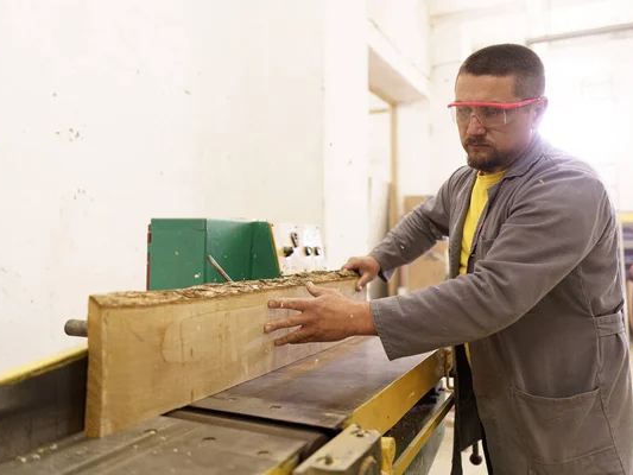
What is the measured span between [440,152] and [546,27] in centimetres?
158

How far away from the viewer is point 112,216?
1.95 metres

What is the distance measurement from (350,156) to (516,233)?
1.85 metres

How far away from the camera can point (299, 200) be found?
103 inches

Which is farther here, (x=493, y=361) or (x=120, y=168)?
(x=120, y=168)

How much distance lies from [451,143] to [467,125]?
3.91m

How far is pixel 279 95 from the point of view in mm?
2695

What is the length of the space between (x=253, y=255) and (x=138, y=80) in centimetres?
95

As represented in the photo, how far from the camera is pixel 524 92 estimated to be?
124cm

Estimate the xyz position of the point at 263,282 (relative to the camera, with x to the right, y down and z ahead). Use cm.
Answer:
(-12, 10, 114)

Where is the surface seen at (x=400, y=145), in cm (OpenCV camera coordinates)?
(83, -90, 483)

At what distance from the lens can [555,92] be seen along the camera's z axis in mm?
5423

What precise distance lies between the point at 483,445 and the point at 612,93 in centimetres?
527

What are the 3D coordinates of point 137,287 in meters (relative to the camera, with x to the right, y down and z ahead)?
(-0.75, 0.21, 2.07)

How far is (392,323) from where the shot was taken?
1011 mm

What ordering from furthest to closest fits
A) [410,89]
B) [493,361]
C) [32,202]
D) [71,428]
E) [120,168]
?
[410,89] > [120,168] > [32,202] > [493,361] > [71,428]

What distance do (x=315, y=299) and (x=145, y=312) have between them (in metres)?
0.34

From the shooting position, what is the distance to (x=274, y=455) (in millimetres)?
674

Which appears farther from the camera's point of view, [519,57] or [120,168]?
[120,168]

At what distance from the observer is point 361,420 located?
846mm

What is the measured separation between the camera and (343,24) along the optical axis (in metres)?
2.80

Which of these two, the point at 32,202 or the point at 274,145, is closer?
the point at 32,202

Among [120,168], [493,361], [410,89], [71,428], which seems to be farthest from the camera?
[410,89]
